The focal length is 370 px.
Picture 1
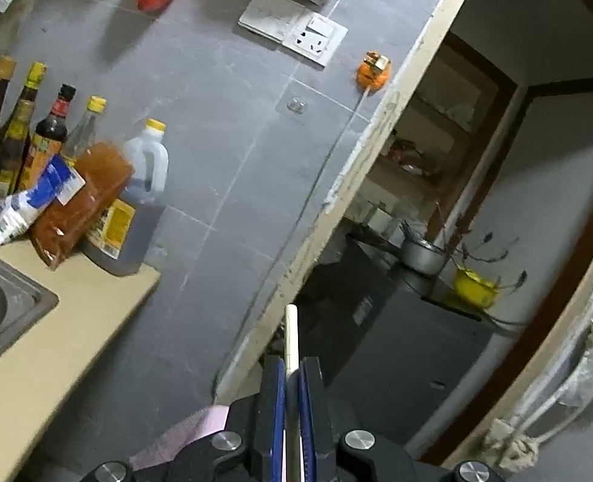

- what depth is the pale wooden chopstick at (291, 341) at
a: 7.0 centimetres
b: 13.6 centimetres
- b
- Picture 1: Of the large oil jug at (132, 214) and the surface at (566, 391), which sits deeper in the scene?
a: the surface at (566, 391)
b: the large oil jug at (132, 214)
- a
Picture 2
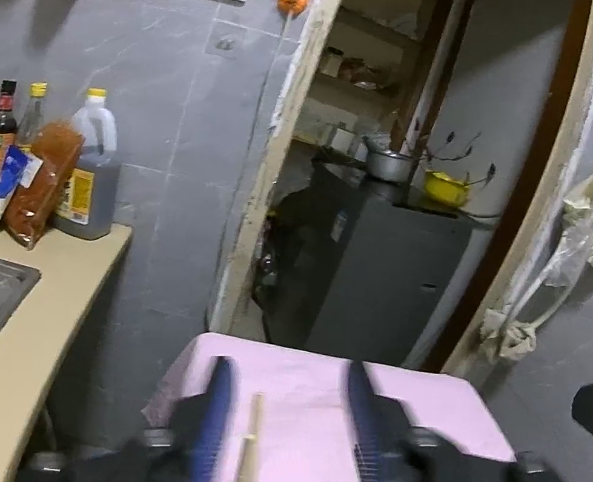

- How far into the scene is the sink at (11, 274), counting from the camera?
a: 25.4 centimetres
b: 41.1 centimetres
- b
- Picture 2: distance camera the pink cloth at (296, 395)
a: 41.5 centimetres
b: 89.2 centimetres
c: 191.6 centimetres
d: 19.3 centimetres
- a
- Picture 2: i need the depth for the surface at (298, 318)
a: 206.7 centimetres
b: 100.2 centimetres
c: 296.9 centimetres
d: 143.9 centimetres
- d
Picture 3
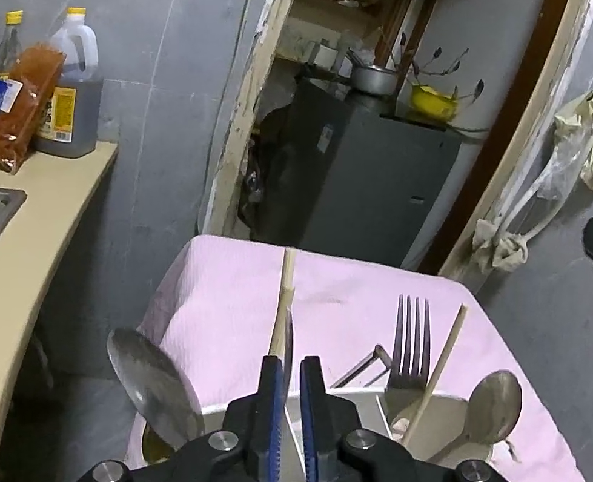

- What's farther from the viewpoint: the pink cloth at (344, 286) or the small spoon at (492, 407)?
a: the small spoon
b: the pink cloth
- b
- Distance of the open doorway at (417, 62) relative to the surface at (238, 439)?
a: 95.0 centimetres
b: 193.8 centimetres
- b
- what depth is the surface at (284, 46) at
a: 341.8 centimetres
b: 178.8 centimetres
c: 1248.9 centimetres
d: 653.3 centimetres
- b
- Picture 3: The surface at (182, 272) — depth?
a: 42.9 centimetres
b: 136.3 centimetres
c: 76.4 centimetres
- a
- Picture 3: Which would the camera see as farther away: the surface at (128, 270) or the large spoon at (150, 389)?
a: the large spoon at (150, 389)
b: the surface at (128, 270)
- b
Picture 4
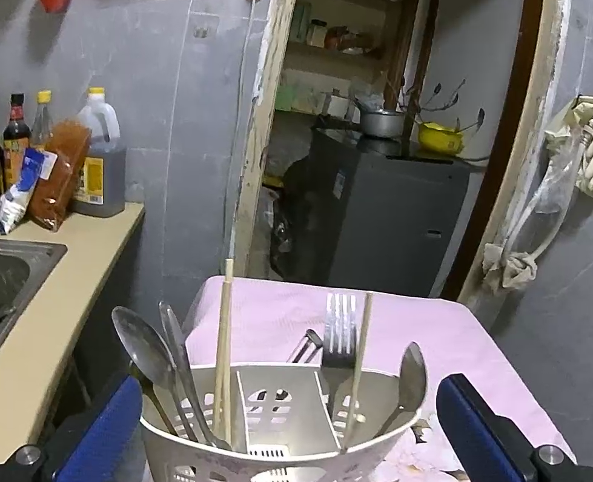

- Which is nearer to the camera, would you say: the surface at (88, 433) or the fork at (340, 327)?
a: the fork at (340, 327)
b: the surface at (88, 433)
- b
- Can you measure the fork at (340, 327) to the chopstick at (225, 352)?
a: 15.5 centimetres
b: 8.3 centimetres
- b
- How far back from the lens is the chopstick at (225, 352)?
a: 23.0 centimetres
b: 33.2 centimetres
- a
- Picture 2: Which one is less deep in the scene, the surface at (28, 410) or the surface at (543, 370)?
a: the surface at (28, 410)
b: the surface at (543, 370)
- a
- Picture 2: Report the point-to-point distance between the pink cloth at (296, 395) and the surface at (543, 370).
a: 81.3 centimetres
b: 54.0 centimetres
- a
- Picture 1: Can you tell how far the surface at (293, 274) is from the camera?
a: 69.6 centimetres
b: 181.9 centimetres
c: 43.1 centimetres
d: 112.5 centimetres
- a
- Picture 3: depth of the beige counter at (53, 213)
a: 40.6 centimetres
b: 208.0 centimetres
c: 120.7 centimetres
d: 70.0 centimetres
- a
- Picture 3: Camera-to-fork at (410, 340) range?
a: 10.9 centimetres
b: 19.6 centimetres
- b
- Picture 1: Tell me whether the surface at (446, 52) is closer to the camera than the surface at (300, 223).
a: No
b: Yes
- a
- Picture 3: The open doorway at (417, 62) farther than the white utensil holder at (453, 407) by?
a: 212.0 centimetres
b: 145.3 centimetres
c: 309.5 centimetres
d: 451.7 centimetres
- b
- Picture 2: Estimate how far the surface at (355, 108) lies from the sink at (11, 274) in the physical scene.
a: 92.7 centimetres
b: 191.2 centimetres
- b
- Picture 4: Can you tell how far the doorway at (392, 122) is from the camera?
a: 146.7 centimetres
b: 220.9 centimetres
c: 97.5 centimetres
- a
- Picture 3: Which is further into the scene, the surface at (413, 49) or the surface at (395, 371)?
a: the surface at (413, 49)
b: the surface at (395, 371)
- a
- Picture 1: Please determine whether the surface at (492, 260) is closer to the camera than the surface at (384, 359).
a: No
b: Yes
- a
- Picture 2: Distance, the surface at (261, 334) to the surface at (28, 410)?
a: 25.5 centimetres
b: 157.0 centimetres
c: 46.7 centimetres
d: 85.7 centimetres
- b
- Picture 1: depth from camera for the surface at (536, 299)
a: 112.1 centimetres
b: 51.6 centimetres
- a
